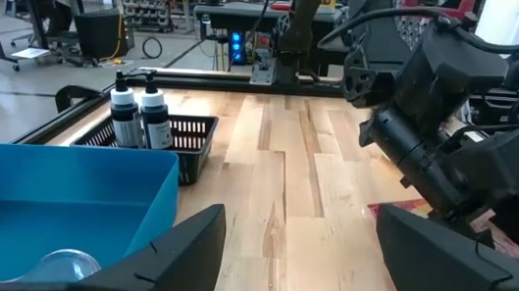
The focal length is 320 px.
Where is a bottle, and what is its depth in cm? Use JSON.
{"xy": [125, 107], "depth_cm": 40.0}
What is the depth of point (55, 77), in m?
3.636
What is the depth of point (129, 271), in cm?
6.1
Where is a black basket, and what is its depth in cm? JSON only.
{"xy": [191, 127], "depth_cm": 45.6}
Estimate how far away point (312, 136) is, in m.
0.542
